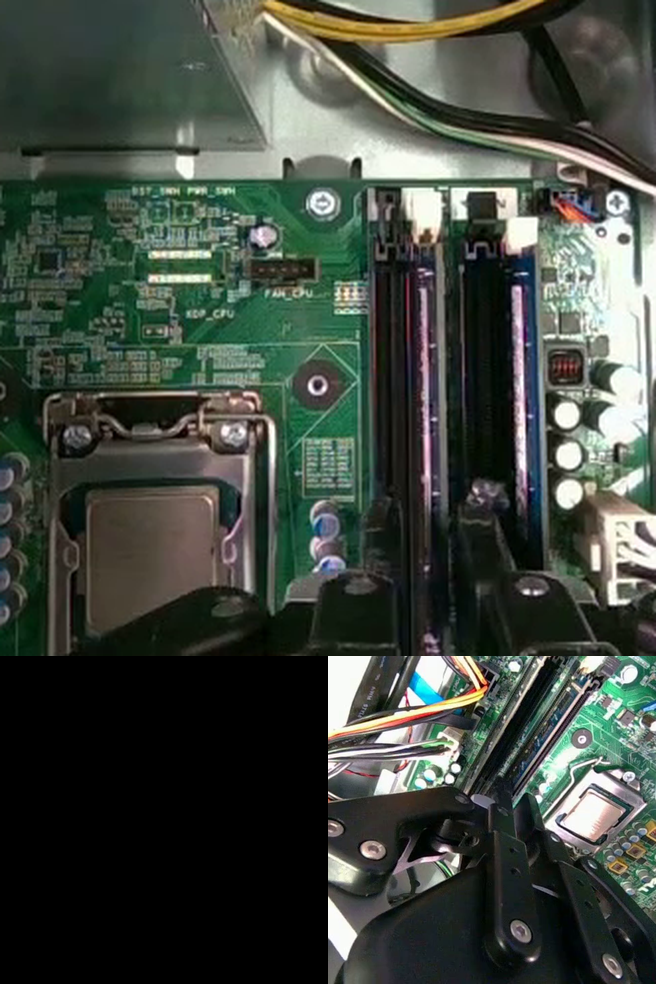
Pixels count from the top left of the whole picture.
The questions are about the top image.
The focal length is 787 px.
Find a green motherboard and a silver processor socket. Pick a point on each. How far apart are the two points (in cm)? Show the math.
Green motherboard: pixel (148, 255), depth ≈ 18.7 cm
Silver processor socket: pixel (159, 542), depth ≈ 17.6 cm
Gap across the image ≈ 6.5 cm
Depth gap = 18.7 - 17.6 = 1.1 cm
Straight-line distance = √(gap across the image² + depth gap²) = √(6.5² + 1.1²) = 6.6 cm
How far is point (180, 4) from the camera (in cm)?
9.8
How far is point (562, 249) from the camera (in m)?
0.193
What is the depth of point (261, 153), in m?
0.198
